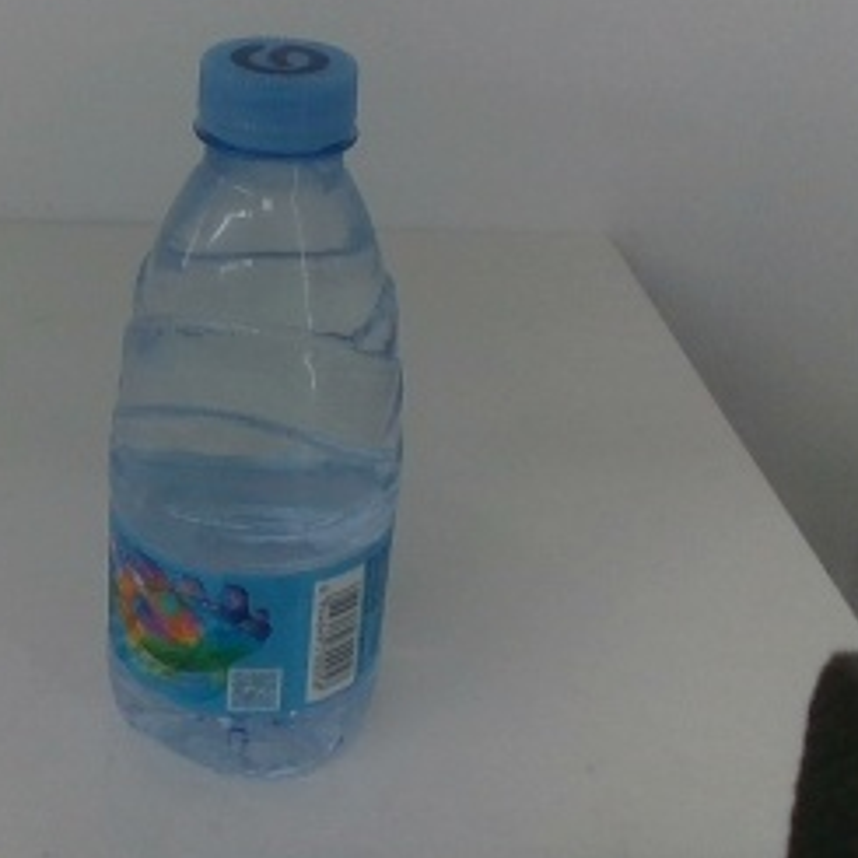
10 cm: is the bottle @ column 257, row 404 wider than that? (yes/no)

No

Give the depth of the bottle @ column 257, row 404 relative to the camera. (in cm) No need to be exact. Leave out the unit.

33

